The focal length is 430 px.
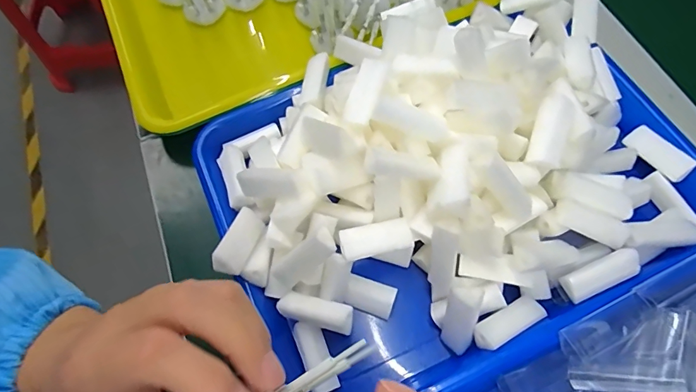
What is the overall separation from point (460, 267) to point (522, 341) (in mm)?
56

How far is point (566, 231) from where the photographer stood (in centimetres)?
28.7

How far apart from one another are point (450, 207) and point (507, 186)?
4.9 cm

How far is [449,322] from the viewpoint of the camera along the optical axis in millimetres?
271

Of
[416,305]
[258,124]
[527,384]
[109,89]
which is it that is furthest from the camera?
[109,89]

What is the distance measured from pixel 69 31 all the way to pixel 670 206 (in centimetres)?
148.1

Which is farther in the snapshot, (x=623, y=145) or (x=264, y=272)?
(x=623, y=145)

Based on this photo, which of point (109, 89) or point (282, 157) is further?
point (109, 89)

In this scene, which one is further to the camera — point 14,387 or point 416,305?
point 416,305

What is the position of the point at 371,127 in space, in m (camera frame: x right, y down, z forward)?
(0.015, -0.045, 0.285)

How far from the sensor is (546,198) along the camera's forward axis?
292 mm

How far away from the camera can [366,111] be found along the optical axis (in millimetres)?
279

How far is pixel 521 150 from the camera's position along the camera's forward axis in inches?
11.33

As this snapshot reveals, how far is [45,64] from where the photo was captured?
1.192 meters

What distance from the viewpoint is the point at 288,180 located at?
0.909 ft

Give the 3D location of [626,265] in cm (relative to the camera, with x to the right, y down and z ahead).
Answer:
(17.4, 4.3, 26.9)

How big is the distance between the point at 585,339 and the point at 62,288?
319 mm

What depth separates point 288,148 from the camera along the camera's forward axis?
0.306m

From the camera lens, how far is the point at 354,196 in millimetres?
291

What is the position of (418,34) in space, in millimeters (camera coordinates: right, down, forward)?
(50, -115, 308)

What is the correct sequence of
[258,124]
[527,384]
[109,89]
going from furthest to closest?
[109,89]
[258,124]
[527,384]

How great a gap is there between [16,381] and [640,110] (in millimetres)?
442
